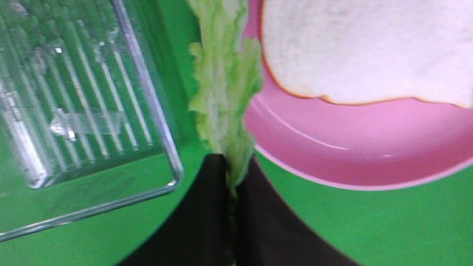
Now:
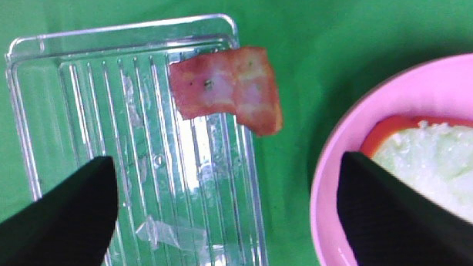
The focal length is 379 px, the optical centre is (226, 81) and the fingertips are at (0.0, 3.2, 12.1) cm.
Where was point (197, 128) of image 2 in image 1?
[84, 4]
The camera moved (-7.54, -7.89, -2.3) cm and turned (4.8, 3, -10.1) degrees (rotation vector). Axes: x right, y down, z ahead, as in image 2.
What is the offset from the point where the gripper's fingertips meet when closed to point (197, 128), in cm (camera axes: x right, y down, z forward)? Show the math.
Same point in image 1: (84, 4)
Lens distortion: small
Without the rotation = (84, 4) rotated by (-4.8, -3, 10.1) degrees = (77, 10)
Disparity in x = 77 - 197 = -120 px
Pixels from centre = 77 - 226 = -149 px
Depth = (focal length × move right - pixels from centre × move ahead) / disparity = (379 × (-7.54) - (-149) × (-2.3)) / (-120) = (-2857.66 - 342.7) / (-120) = -3200.36 / (-120) = 26.7 cm
Right of the camera = (x - centre x) × depth / focal length = (197 - 226) × 26.7 / 379 = -2.0 cm
Down from the camera = (y - centre y) × depth / focal length = (128 - 81) × 26.7 / 379 = 3.3 cm
Offset = (right, down, depth) - fingertips = (-2.0, 3.3, 26.7) - (0.0, 3.2, 12.1) = (-2.0, 0.1, 14.6) cm
Is that point where the fingertips would close? no
